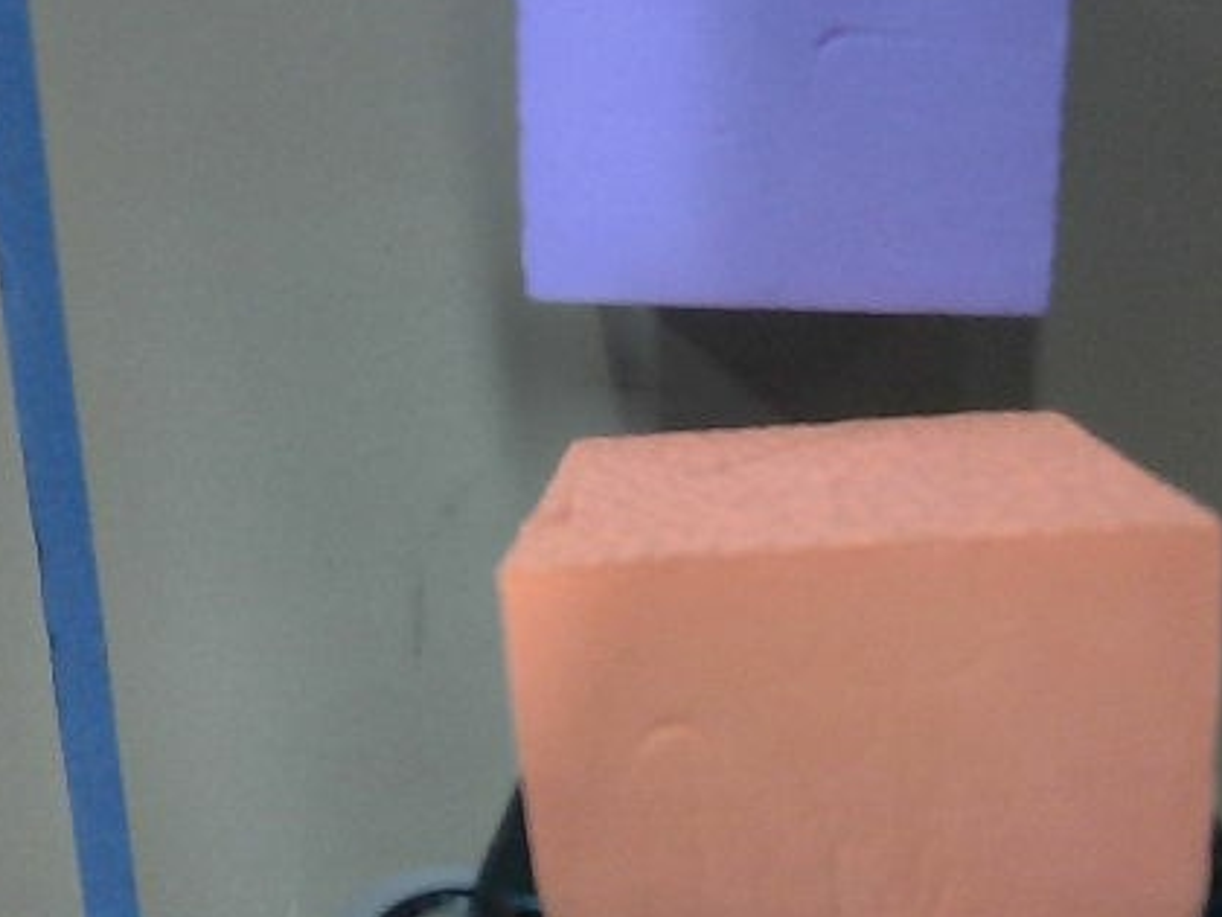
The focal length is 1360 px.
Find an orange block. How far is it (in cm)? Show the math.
Position in the image: (862, 688)
Endpoints: (528, 784), (1211, 784)
Size in pixels = 1211 - 528 = 683 px
True size: about 5.8 cm
Distance = focal length * true size / size in pixels = 1360 * 5.8 / 683 = 11.5 cm
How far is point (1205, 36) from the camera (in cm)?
20.7
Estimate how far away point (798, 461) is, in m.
0.15
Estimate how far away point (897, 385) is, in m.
0.22
